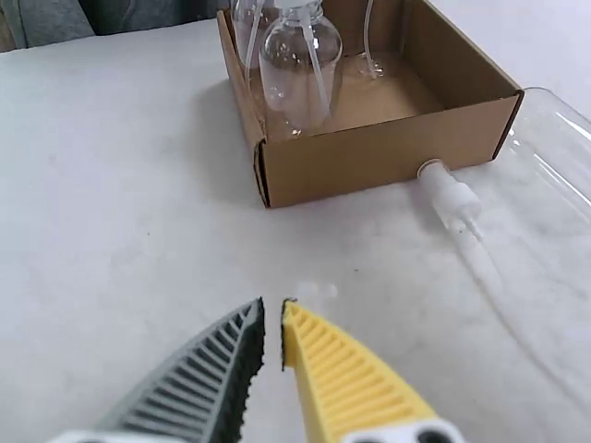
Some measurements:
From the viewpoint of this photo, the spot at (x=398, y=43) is 363 mm away.
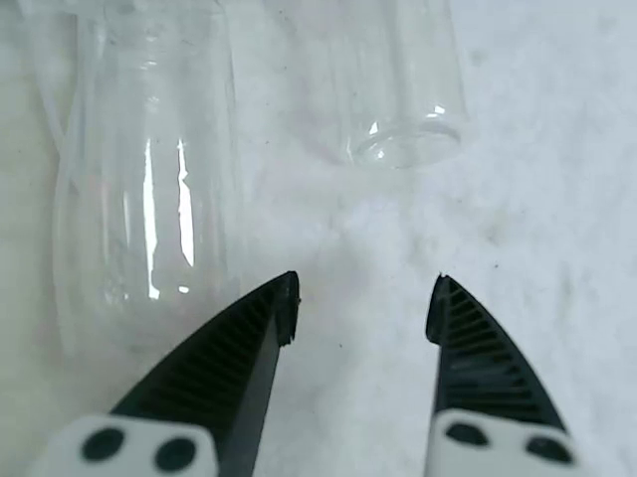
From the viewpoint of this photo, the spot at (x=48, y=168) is 150 mm away.
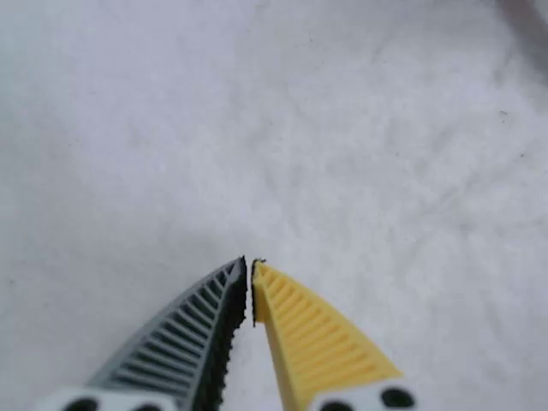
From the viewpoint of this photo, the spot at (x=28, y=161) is 147 mm away.
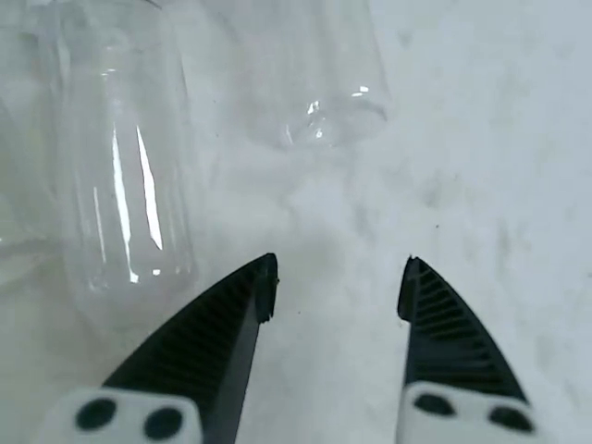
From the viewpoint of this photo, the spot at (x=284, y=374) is 152 mm away.
